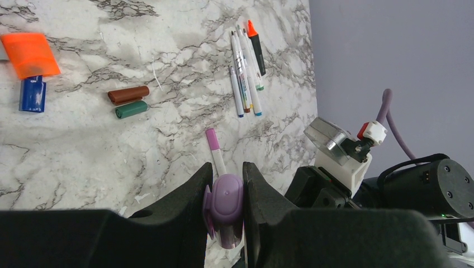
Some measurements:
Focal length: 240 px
(1) farther from camera: the stubby lilac plastic cap located at x=222, y=205 or the blue cap located at x=33, y=86? Reply in plain English.
Solution: Probably the blue cap.
(2) Let me know the length of the blue cap located at x=33, y=86. Reply in plain English.
Solution: About 2.6 cm, I think.
